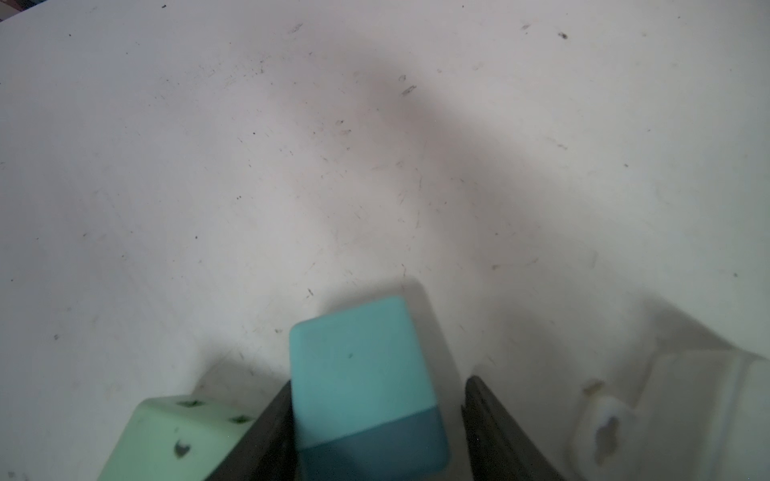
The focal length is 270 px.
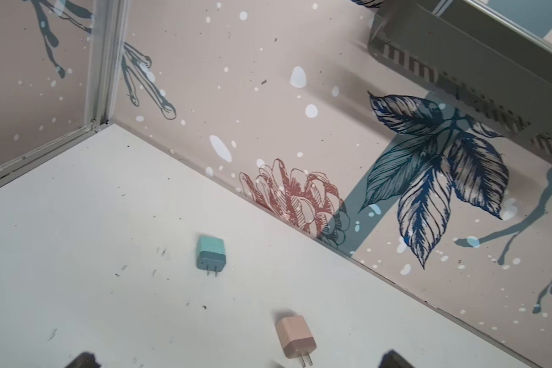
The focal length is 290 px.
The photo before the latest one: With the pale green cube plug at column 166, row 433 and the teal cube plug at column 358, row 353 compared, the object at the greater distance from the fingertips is the pale green cube plug.
